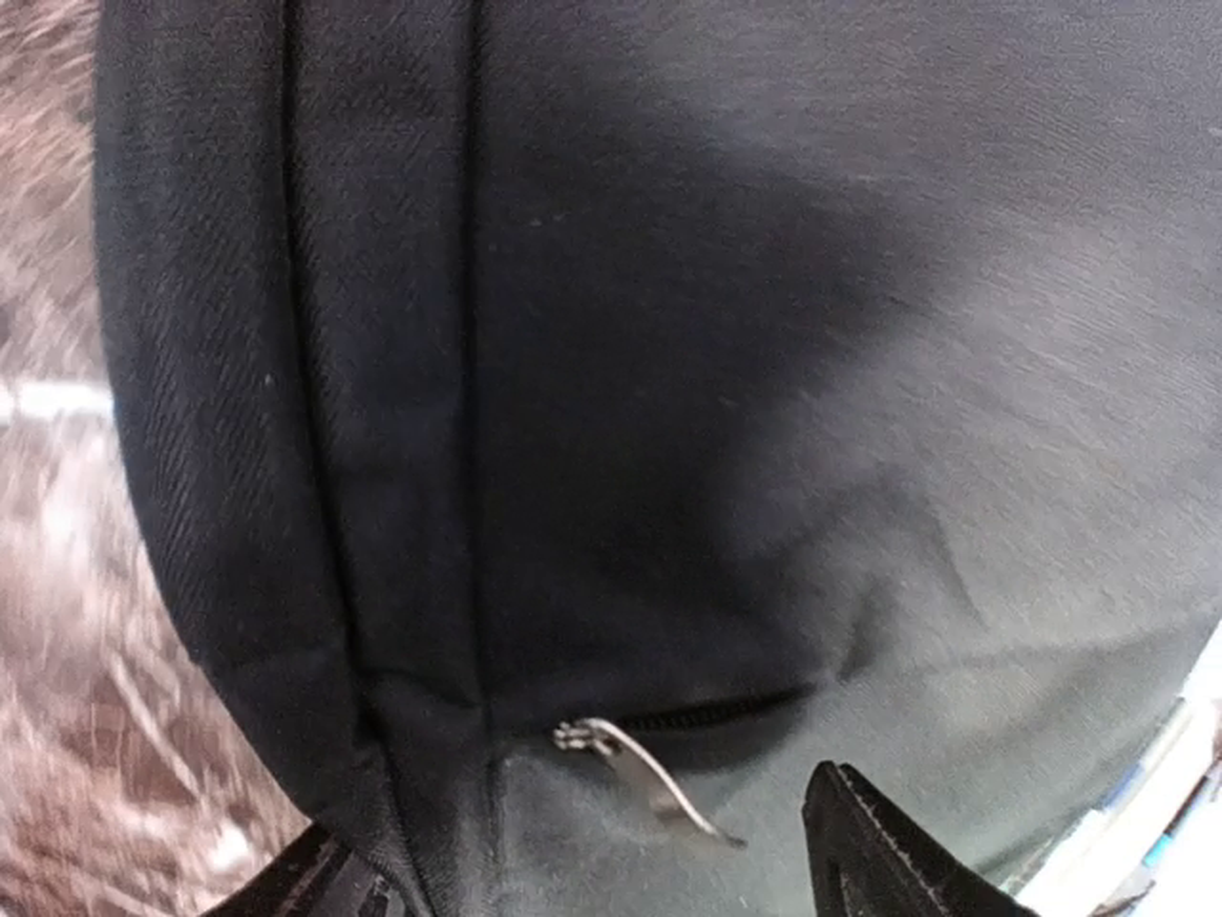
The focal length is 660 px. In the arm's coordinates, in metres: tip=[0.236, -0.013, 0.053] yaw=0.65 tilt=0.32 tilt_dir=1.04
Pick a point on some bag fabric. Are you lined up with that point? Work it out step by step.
Bag fabric: pixel (726, 325)
Going straight down, the gripper lands at: (550, 673)
Gap right in the image ≈ 0.035 m
Gap up in the image ≈ 0.068 m
Image right, in the arm's axes = (cos(yaw), sin(yaw)) = (cos(0.65), sin(0.65)) = (0.796, 0.605)
Image up, in the arm's axes = (-sin(yaw), cos(yaw)) = (-0.605, 0.796)
Move = gap right · image right + gap up · image up = 0.035 · (0.796, 0.605) + 0.068 · (-0.605, 0.796) = (-0.013, 0.075) m
New position = tip + move = (0.236, -0.013) + (-0.013, 0.075) = (0.223, 0.062) m
Length of the move = √((-0.013)² + 0.075²) = 0.076 m
Lined up (within 0.02 m)? 0.076 ≥ 0.02, so no
